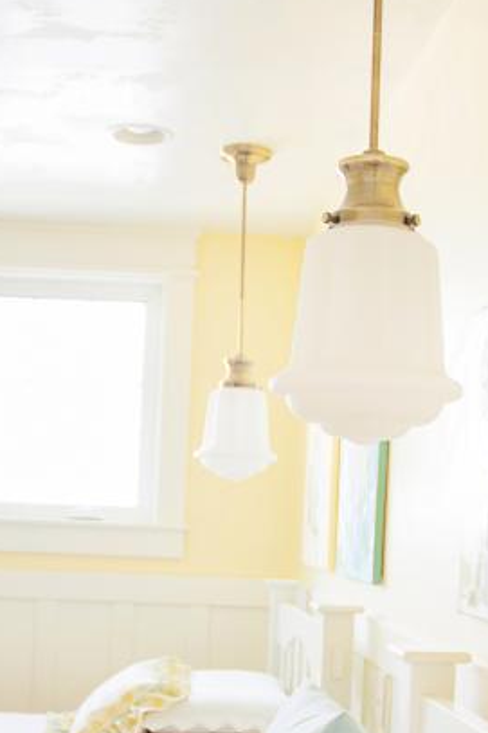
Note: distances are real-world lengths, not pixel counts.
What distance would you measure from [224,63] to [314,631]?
1.43m

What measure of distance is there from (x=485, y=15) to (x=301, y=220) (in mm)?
2033

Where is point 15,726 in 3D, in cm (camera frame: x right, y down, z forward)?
(-69, 108, 357)

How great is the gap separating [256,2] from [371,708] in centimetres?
157

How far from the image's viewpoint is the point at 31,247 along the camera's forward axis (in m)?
4.48

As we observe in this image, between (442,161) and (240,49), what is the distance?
513 mm

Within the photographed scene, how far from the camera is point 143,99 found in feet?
10.1

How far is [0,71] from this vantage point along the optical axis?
2.93 m

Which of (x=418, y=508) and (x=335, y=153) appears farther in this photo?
(x=335, y=153)

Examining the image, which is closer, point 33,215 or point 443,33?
point 443,33

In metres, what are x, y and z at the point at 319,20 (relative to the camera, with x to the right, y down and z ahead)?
(0.15, -0.69, 2.56)

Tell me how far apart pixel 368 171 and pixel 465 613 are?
104cm

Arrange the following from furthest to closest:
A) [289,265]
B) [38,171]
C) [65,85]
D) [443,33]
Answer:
[289,265]
[38,171]
[65,85]
[443,33]

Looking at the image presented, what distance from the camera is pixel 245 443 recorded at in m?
3.10

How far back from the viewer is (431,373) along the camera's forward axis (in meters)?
1.29

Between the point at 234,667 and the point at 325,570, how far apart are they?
810 millimetres

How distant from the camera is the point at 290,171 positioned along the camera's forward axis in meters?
3.65

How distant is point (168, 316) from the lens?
176 inches

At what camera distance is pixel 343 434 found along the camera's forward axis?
54.5 inches

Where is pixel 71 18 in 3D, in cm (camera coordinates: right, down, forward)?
(-36, -71, 260)

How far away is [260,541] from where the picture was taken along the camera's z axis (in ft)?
14.6

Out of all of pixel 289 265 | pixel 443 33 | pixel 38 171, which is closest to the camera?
pixel 443 33

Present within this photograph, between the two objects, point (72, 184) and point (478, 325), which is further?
point (72, 184)
